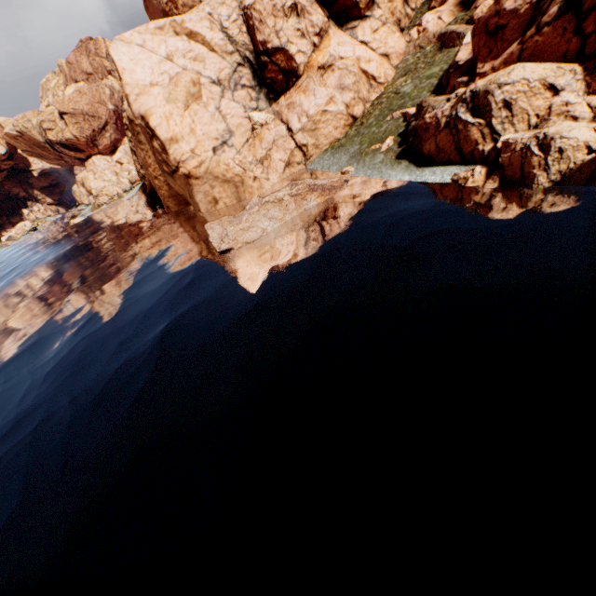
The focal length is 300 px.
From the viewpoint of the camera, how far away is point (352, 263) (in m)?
16.5

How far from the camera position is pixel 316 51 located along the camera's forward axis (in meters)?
37.8

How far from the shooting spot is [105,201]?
79688 mm

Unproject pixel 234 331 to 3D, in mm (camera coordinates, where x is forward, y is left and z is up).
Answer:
(15562, 3331, -1726)

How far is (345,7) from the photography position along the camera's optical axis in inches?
1486

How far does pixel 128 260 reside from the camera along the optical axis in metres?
32.5

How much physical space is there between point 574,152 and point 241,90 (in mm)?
40042

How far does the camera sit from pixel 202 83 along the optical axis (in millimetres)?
38750

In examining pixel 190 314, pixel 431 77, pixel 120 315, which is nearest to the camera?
pixel 190 314

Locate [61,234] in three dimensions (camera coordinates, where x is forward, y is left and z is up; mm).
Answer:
(68688, 54413, 14703)

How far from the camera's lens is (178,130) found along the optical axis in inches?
1399

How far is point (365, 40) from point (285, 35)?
1060 centimetres

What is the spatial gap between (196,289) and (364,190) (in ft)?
49.6

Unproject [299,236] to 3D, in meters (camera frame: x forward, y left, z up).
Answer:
(21.64, -0.10, 4.50)

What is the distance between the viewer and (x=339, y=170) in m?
29.8

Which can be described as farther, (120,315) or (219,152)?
(219,152)

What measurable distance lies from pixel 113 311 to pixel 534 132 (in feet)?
99.2

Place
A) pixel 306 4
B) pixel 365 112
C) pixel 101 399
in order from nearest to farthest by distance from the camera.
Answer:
1. pixel 101 399
2. pixel 365 112
3. pixel 306 4

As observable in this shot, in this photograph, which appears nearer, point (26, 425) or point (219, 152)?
point (26, 425)

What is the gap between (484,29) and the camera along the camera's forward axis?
827 inches

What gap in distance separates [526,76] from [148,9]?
192 ft

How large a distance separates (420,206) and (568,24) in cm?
1190
